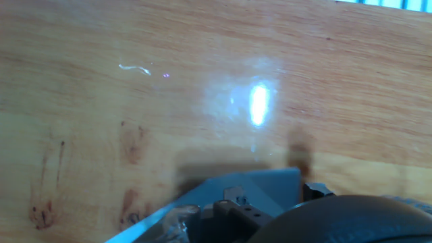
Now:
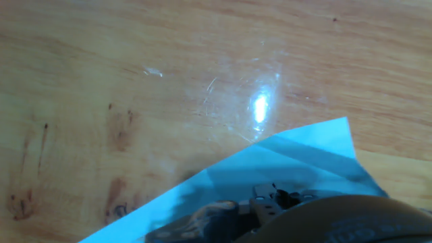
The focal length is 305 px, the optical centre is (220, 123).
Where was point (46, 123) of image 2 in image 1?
[62, 141]
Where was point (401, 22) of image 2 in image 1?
[388, 40]
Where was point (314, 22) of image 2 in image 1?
[308, 42]
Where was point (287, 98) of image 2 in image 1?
[285, 112]
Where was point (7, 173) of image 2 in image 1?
[27, 187]
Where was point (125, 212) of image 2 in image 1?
[139, 220]
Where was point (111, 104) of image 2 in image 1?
[123, 121]
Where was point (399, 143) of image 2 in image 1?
[388, 151]
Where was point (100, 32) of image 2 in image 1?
[110, 54]
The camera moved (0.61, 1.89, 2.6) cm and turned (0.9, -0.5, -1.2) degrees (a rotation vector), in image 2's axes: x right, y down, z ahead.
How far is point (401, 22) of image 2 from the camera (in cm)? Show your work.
In image 1: (388, 40)
Lens distortion: small
Corrected for the turn = (388, 40) rotated by (-0.9, 0.5, 1.2) degrees = (392, 48)
Parallax in y = 48 - 22 = 26 px
Pixels from centre = 48 - 123 = -75 px
Depth = (focal length * move down - pixels from centre * move ahead) / parallax = (305 * 1.89 - (-75) * 2.6) / 26 = (576.45 - (-195)) / 26 = 771.45 / 26 = 29.7 cm
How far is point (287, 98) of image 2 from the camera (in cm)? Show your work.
In image 1: (285, 112)
Lens distortion: small
Corrected for the turn = (285, 112) rotated by (-0.9, 0.5, 1.2) degrees = (288, 118)
Parallax in y = 118 - 98 = 20 px
Pixels from centre = 118 - 123 = -5 px
Depth = (focal length * move down - pixels from centre * move ahead) / parallax = (305 * 1.89 - (-5) * 2.6) / 20 = (576.45 - (-13)) / 20 = 589.45 / 20 = 29.5 cm
